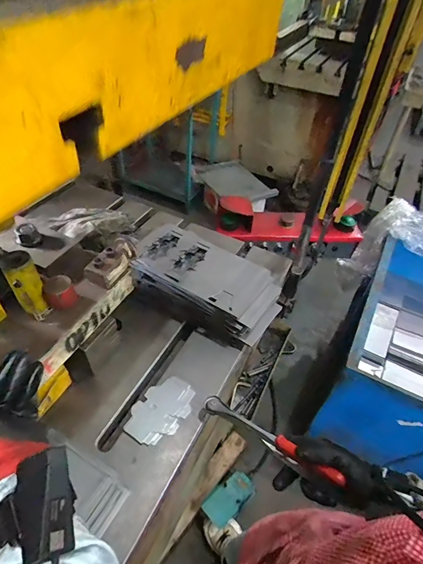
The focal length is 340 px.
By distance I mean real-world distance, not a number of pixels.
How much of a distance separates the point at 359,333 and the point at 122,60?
1.19 metres

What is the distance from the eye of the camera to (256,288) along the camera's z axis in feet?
2.24

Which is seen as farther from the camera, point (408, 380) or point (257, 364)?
point (408, 380)

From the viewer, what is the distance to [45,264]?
0.56m

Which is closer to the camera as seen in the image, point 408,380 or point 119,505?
point 119,505

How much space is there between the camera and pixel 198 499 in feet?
3.92

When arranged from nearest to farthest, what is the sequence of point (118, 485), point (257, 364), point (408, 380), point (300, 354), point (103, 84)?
point (103, 84) → point (118, 485) → point (257, 364) → point (408, 380) → point (300, 354)

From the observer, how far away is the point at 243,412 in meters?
0.84

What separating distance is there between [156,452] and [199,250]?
398 millimetres

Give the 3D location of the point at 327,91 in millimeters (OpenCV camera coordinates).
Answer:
(782, -1280, 2311)

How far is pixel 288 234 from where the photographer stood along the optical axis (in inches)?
52.53

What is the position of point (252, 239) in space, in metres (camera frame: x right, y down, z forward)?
(0.158, -0.163, 1.331)

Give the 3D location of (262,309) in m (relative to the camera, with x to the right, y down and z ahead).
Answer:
(0.100, 0.054, 0.675)

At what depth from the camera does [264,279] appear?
2.281ft

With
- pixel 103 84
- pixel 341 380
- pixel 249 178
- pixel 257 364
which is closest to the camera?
pixel 103 84

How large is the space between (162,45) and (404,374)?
1.49 metres

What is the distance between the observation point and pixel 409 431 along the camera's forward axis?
3.555 feet

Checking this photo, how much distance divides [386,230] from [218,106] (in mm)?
1657

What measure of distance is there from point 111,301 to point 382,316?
1.31m

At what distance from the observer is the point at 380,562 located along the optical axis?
0.749ft

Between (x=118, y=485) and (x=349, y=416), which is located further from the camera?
(x=349, y=416)

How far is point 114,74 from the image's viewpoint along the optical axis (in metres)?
0.24

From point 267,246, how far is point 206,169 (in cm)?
150.9
